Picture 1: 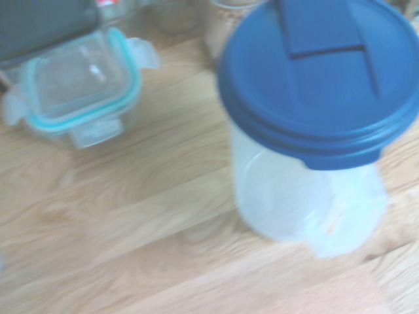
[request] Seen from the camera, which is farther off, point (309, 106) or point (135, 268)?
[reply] Point (135, 268)
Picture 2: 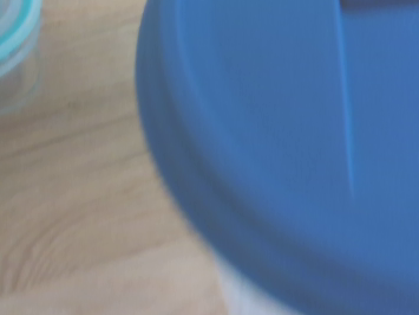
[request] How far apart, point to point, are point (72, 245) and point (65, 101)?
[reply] 83 millimeters
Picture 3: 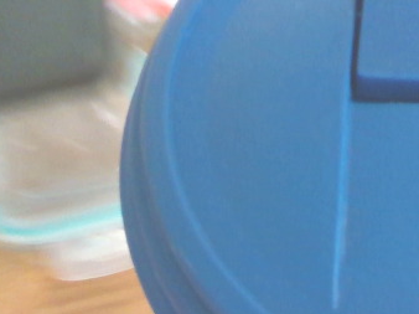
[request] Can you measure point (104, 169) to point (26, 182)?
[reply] 43 millimeters
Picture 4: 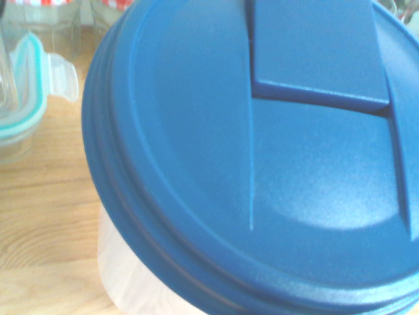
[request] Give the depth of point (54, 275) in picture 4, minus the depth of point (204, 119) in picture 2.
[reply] 174 millimeters
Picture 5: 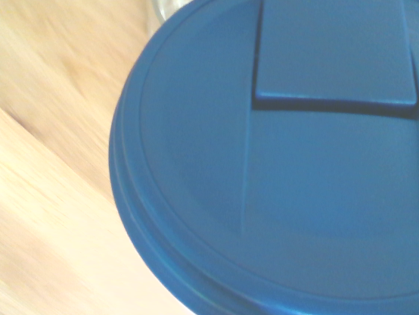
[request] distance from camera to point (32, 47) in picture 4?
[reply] 348 millimeters
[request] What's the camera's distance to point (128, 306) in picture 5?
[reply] 402 millimeters
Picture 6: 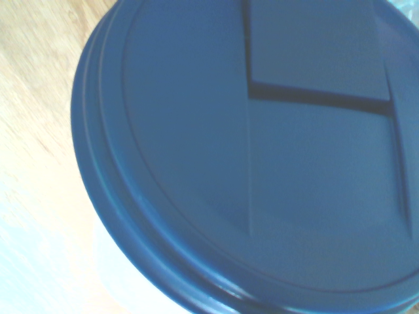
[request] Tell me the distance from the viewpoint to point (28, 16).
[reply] 297 millimeters
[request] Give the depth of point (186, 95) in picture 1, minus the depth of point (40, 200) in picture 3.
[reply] 85 millimeters
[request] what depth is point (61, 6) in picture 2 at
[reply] 424 millimeters
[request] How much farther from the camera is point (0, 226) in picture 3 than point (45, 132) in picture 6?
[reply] 62 millimeters
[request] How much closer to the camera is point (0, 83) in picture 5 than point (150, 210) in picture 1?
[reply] 59 millimeters
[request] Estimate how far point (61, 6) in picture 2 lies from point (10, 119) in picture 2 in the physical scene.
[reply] 78 millimeters
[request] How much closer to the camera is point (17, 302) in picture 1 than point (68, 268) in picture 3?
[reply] 62 millimeters
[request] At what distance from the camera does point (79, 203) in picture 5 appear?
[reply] 388 millimeters
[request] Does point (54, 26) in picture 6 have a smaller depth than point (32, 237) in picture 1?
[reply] Yes
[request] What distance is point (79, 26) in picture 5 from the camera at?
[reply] 377 millimeters
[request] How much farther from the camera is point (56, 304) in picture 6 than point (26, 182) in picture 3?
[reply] 64 millimeters
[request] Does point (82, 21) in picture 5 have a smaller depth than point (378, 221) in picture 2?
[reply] No
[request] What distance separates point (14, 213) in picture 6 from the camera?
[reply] 393 millimeters
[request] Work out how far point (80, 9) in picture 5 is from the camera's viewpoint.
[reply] 377 millimeters
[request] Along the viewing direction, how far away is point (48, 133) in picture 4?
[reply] 381 millimeters
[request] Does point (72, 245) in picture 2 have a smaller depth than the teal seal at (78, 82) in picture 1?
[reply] Yes
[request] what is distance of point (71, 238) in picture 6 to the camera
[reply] 434 millimeters
